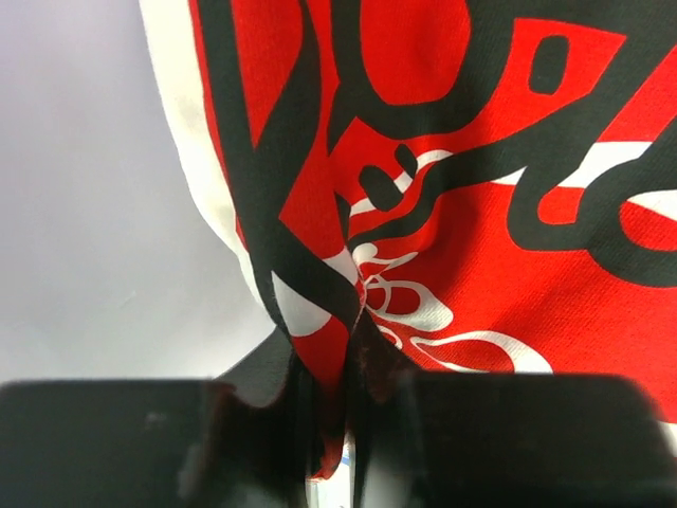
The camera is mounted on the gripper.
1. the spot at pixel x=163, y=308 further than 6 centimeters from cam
yep
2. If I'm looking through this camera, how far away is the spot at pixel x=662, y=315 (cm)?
9.1 centimeters
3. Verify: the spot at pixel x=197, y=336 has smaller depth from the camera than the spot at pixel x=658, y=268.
nope
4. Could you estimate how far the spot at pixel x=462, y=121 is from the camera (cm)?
9.0 centimeters
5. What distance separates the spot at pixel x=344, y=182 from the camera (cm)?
10.2 centimeters
